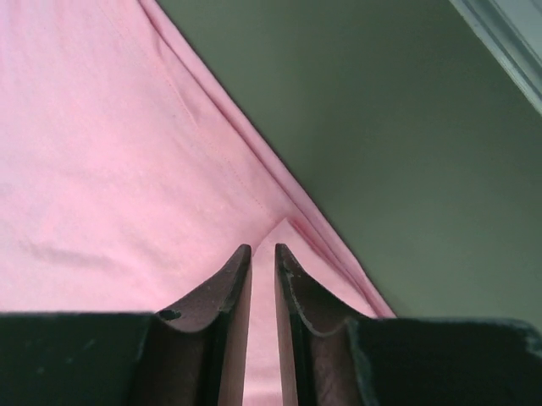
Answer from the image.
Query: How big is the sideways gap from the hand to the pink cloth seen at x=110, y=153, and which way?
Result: left by 9.8 cm
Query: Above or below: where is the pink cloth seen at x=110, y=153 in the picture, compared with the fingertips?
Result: above
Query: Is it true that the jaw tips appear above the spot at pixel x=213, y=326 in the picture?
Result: yes
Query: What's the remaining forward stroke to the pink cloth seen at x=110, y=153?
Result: 8.0 cm
